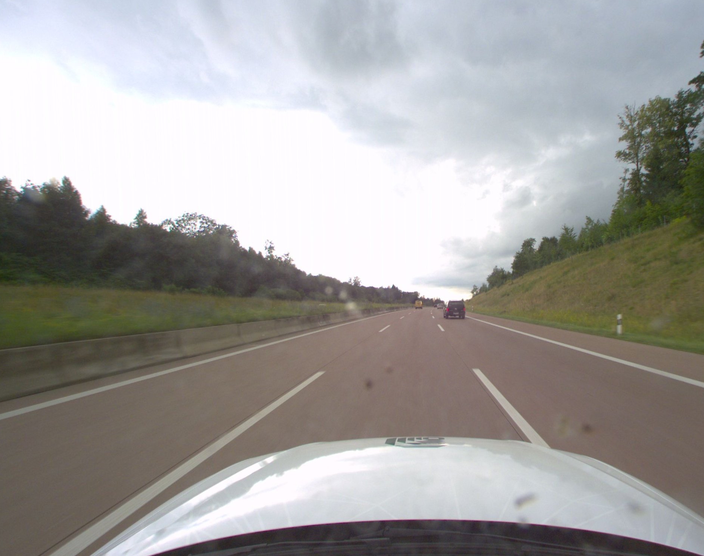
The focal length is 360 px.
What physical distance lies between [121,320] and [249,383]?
5143mm

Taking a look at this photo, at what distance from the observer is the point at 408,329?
20.2m

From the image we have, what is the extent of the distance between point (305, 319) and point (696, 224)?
34.0 m

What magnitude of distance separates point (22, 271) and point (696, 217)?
72964mm

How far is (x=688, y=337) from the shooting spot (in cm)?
1192

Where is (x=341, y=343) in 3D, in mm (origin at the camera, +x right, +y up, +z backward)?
(-260, -2509, -13952)

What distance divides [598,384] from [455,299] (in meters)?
27.7

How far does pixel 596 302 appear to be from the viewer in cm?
2628

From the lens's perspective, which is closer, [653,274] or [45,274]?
[653,274]

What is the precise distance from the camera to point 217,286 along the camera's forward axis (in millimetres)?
76889

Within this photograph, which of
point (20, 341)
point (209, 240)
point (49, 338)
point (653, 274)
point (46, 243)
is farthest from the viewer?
point (209, 240)

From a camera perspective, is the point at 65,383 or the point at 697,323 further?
the point at 697,323

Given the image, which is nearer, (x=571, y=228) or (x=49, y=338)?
(x=49, y=338)

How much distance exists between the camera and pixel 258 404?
5602mm

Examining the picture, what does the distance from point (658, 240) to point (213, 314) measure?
4173cm

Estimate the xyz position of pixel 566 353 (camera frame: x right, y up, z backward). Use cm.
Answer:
(617, -213, -940)

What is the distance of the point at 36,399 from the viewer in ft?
22.3

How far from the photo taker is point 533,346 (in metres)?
11.4

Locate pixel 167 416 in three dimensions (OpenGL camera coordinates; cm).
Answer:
(-244, -189, -533)

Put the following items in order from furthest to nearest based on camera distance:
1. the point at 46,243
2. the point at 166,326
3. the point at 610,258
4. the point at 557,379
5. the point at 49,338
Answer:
the point at 46,243
the point at 610,258
the point at 166,326
the point at 49,338
the point at 557,379

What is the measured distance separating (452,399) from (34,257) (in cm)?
6650

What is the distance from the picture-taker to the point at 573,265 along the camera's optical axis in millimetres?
50960

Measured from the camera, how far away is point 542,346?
1132cm
